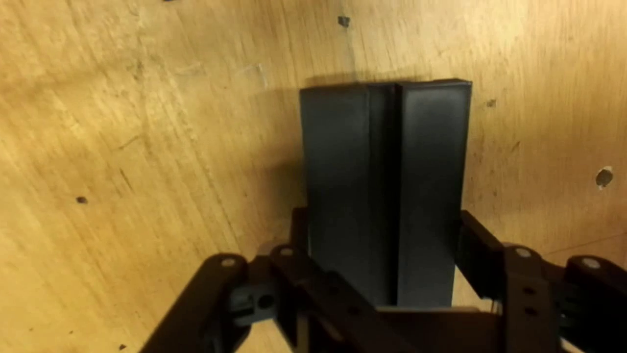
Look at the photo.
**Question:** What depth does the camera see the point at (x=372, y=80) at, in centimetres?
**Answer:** 16.0

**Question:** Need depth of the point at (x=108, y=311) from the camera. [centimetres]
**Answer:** 19.2

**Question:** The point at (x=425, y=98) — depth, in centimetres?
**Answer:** 13.1

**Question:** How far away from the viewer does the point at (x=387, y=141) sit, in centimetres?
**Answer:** 14.2

